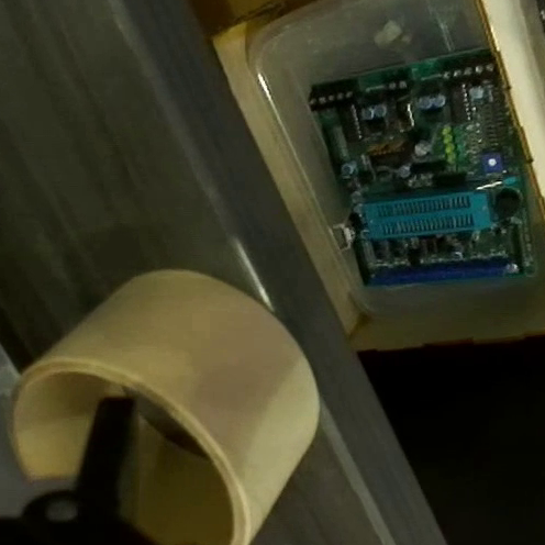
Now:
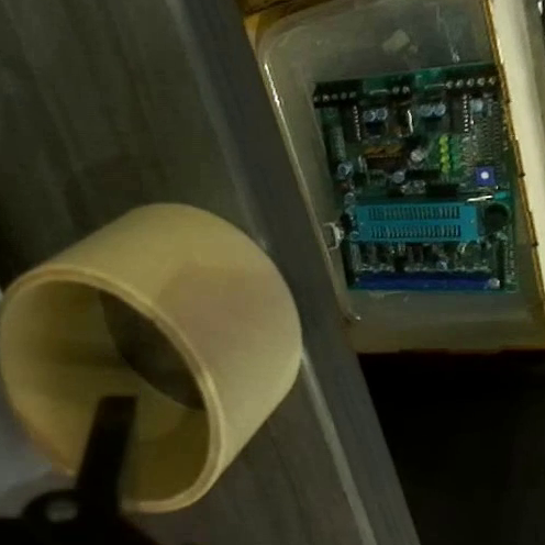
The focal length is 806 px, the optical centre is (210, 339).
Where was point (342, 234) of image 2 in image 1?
[353, 234]
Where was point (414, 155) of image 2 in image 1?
[418, 149]
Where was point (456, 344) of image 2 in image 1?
[479, 333]
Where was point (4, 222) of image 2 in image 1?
[9, 293]
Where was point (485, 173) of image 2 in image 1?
[492, 159]
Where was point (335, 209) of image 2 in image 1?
[344, 208]
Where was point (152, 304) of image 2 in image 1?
[161, 392]
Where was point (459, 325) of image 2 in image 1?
[481, 313]
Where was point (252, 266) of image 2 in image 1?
[258, 330]
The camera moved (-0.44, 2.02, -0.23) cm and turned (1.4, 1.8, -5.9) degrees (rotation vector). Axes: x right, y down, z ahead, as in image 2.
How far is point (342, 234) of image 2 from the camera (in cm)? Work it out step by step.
Match in image 1: (353, 234)
Lens distortion: small
Corrected for the turn = (353, 234) rotated by (-1.4, -1.8, 5.9) degrees = (336, 268)
Shift in y = 268 − 234 = 34 px
Pixels from centre = 268 − 339 = -71 px
Depth = (focal length × move down − pixels from centre × move ahead) ÷ shift = (806 × 2.02 − (-71) × (-0.23)) ÷ 34 = (1628.12 − 16.33) ÷ 34 = 1611.79 ÷ 34 = 47.4 cm
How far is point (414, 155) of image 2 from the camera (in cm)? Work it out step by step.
Match in image 1: (418, 149)
Lens distortion: small
Corrected for the turn = (418, 149) rotated by (-1.4, -1.8, 5.9) degrees = (407, 192)
Shift in y = 192 − 155 = 37 px
Pixels from centre = 192 − 339 = -147 px
Depth = (focal length × move down − pixels from centre × move ahead) ÷ shift = (806 × 2.02 − (-147) × (-0.23)) ÷ 37 = (1628.12 − 33.81) ÷ 37 = 1594.31 ÷ 37 = 43.1 cm
